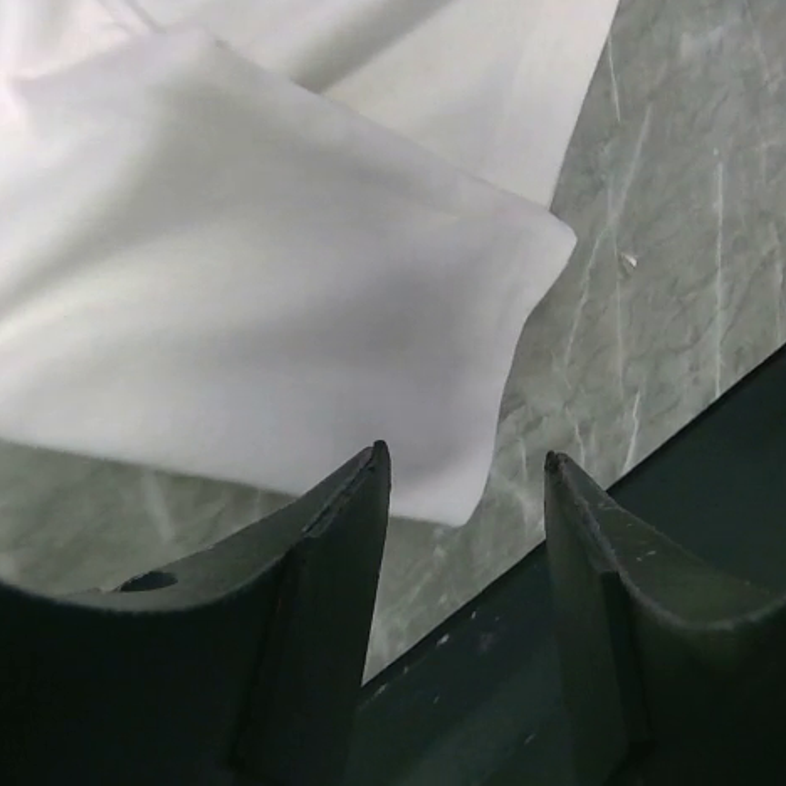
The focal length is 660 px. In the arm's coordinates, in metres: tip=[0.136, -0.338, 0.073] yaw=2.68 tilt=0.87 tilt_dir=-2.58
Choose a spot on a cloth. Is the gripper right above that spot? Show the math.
Cloth: pixel (227, 281)
Going straight down, the gripper lands at: (371, 416)
Offset right in the picture ~ -0.039 m
Offset up in the picture ~ 0.041 m
Picture right, in the arm's axes = (cos(yaw), sin(yaw)) = (cos(2.68), sin(2.68)) = (-0.895, 0.445)
Picture up, in the arm's axes = (-sin(yaw), cos(yaw)) = (-0.445, -0.895)
Move = offset right * picture right + offset up * picture up = -0.039 * (-0.895, 0.445) + 0.041 * (-0.445, -0.895) = (0.017, -0.054) m
Target = tip + move = (0.136, -0.338) + (0.017, -0.054) = (0.153, -0.392) m
Distance to move = sqrt(0.017**2 + (-0.054)**2) = 0.057 m
Lined up (within 0.02 m)? 0.057 >= 0.02, so no
